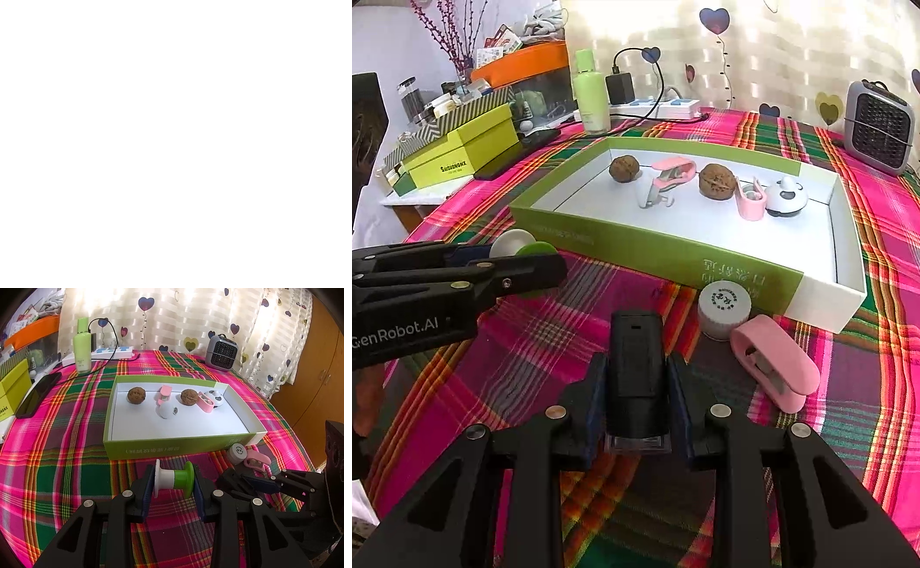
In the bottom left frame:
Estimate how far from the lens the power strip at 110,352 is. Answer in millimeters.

325 millimeters

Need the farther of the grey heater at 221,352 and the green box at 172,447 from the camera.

the grey heater

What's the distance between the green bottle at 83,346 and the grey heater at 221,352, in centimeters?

43.7 centimeters

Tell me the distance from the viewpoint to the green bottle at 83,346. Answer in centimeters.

21.2 centimeters

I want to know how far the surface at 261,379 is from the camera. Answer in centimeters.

74.8 centimeters

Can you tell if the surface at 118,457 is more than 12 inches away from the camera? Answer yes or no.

no

